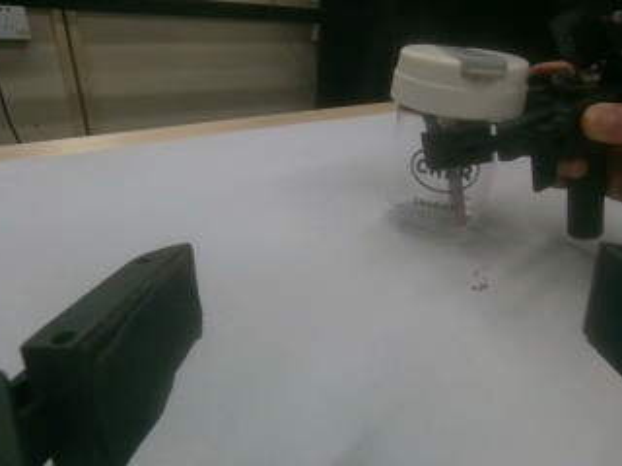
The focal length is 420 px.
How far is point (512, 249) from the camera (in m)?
0.297
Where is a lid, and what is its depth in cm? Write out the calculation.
Location: (463, 82)
Edge pixels: (392, 76), (526, 89)
Apparent size = √((526 - 392)² + (89 - 76)²) = 135 px
Physical size ≈ 7.7 cm
Depth = focal length × physical size / apparent size = 420 × 7.7 / 135 = 24.0 cm
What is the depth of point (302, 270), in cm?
24.9
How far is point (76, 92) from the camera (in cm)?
126.7
